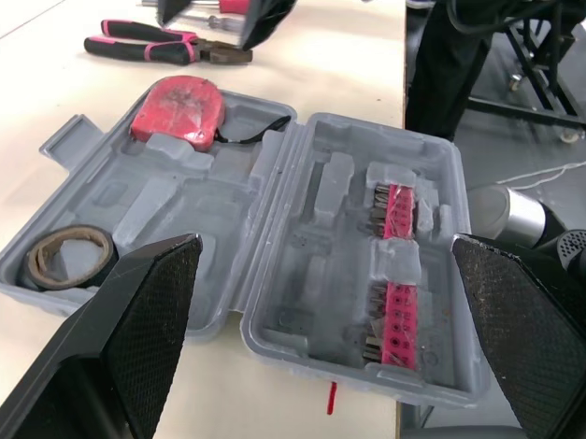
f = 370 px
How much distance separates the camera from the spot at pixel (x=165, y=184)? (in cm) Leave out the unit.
24.0
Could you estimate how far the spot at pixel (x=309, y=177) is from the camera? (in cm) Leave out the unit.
25.3
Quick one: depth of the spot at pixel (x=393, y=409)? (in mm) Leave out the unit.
177
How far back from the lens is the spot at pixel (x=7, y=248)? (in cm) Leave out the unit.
18.8
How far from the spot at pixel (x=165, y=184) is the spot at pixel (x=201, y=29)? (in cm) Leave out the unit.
25.3
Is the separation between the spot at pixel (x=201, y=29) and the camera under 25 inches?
Yes
